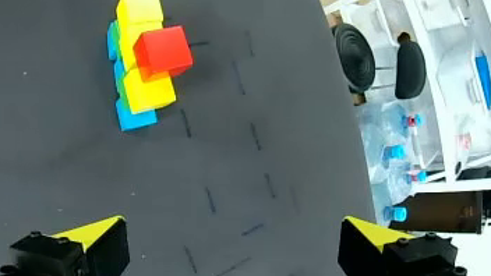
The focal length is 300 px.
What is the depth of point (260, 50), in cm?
38.5
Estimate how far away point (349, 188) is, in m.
0.45
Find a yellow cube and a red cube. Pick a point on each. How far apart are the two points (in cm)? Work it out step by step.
Yellow cube: pixel (154, 94), depth ≈ 21.2 cm
Red cube: pixel (162, 52), depth ≈ 18.8 cm
Difference in the image plane ≈ 2.9 cm
Depth difference = 21.2 − 18.8 = 2.4 cm
Distance = √(difference in the image plane² + depth difference²) = √(2.9² + 2.4²) = 3.8 cm
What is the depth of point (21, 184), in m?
0.21
